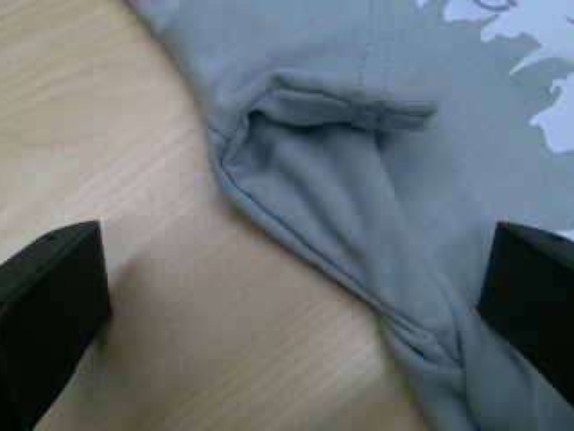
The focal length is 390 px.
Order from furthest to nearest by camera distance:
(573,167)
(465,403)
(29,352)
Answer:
(573,167) > (465,403) > (29,352)

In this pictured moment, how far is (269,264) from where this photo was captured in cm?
10.0

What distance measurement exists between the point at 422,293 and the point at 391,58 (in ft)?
0.174

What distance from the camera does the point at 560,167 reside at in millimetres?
104

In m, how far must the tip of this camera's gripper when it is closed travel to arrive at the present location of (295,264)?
0.017

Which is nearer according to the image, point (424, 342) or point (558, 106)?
point (424, 342)

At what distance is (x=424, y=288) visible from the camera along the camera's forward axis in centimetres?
8.6

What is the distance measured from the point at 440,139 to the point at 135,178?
0.083 m

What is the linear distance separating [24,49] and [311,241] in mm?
112

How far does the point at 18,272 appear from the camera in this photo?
61mm

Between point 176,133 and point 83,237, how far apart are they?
48 mm

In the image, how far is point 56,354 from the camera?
0.065 m

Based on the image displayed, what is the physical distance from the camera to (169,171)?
10.7cm

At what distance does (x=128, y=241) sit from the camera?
10.0cm

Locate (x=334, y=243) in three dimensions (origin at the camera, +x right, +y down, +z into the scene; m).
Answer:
(0.011, 0.006, 0.090)

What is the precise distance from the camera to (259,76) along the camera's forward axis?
0.293 feet

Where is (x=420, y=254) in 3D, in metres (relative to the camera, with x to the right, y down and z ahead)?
(0.030, 0.009, 0.090)

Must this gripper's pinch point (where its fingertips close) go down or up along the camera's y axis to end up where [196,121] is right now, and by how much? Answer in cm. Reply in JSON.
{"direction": "up", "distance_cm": 3.5}

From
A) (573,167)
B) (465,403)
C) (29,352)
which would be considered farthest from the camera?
(573,167)

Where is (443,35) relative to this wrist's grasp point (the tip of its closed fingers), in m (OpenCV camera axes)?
(0.044, -0.060, 0.002)

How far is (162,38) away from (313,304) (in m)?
0.091

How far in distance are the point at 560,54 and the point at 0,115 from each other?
16.3 cm

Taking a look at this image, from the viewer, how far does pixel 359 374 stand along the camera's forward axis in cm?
9.3

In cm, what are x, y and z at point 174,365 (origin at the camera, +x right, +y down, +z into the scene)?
(-2.7, 3.6, 9.0)

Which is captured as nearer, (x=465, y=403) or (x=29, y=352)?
(x=29, y=352)

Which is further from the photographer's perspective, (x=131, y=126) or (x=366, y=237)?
(x=131, y=126)

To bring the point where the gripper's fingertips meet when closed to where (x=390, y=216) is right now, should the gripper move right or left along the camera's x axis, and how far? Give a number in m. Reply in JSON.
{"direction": "right", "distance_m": 0.022}
